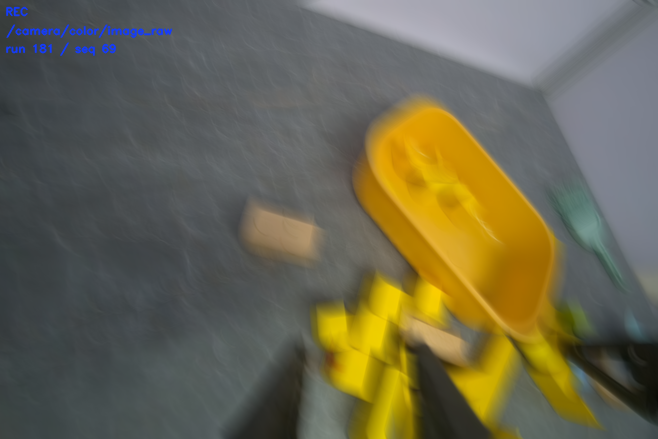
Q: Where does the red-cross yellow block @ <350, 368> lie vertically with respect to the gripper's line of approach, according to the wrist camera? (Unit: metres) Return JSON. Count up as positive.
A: {"up_m": -0.099}
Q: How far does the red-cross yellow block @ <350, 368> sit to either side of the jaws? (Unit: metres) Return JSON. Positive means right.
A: {"right_m": -0.003}
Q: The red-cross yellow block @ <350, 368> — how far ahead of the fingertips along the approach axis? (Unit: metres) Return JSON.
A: {"estimate_m": 0.060}
